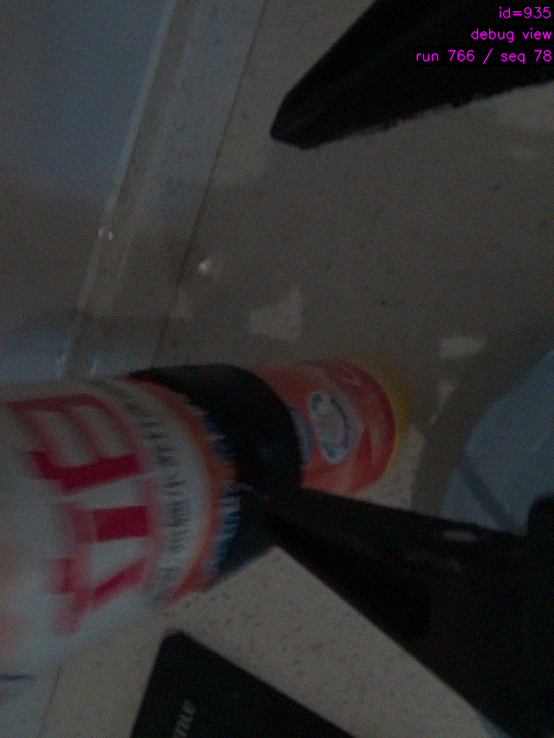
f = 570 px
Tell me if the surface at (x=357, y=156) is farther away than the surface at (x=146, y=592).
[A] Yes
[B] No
A
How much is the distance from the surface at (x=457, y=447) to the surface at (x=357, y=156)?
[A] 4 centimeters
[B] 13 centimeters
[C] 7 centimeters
B
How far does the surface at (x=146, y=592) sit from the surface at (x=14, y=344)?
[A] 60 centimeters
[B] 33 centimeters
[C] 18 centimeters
C
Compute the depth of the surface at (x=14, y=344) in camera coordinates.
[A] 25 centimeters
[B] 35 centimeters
A
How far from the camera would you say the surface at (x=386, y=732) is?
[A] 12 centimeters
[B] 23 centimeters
B
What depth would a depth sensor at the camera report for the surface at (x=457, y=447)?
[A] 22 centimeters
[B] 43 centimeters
A
